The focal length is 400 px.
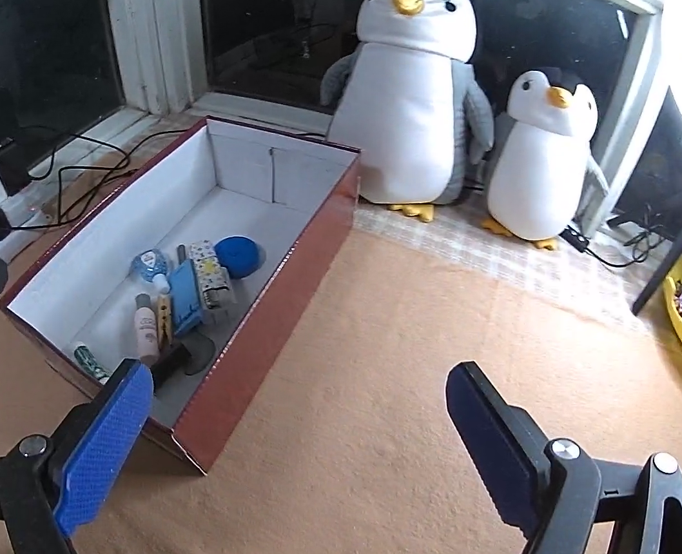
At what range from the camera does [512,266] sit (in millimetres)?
444

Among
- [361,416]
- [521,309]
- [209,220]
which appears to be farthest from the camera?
[209,220]

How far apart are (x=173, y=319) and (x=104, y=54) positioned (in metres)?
0.487

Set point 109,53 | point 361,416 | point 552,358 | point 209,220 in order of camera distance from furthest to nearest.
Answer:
point 109,53, point 209,220, point 552,358, point 361,416

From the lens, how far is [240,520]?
24.7 centimetres

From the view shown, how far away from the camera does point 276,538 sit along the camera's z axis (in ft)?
0.790

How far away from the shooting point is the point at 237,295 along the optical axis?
1.246 feet

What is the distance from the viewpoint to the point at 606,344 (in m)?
0.376

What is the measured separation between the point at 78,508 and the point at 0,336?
1.295 ft

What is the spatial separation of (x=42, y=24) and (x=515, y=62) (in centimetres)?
65.5

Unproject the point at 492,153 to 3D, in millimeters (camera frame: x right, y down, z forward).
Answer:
(185, -145, 439)

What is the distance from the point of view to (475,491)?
27.5 cm

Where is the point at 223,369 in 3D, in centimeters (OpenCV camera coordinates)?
(-7.2, 5.9, 23.7)

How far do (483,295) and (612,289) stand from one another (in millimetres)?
205

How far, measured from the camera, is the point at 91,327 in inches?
13.08

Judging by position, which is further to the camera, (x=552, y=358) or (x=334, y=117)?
(x=334, y=117)

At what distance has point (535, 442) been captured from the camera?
77 millimetres

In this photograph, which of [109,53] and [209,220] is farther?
[109,53]

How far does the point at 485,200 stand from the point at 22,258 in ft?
1.934

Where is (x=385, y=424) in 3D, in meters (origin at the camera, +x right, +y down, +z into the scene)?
(0.038, 0.120, 0.311)

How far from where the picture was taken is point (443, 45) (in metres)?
0.353

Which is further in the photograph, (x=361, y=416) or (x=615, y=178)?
(x=615, y=178)

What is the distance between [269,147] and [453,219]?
244 millimetres
